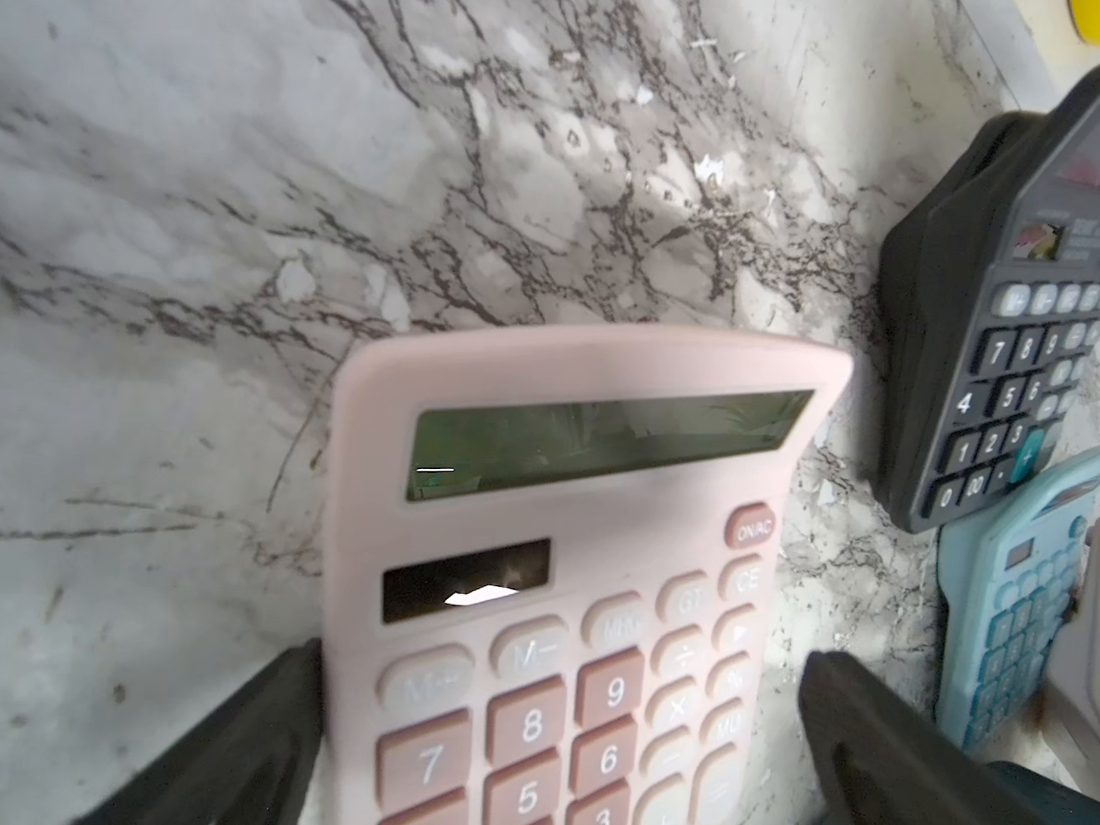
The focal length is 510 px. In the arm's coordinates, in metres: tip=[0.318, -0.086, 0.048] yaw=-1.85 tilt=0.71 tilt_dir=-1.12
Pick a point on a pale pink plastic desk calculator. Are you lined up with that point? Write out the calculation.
Pale pink plastic desk calculator: pixel (561, 536)
Spot straight below the gripper: (546, 657)
Error right in the picture ≈ 0.001 m
Error up in the picture ≈ 0.023 m
Picture right, in the arm's axes = (cos(yaw), sin(yaw)) = (cos(-1.85), sin(-1.85)) = (-0.276, -0.961)
Picture up, in the arm's axes = (-sin(yaw), cos(yaw)) = (0.961, -0.276)
Move = error right × picture right + error up × picture up = 0.001 × (-0.276, -0.961) + 0.023 × (0.961, -0.276) = (0.022, -0.007) m
New position = tip + move = (0.318, -0.086) + (0.022, -0.007) = (0.340, -0.093) m
Length of the move = √(0.022² + (-0.007)²) = 0.023 m
Lined up (within 0.02 m)? 0.023 ≥ 0.02, so no
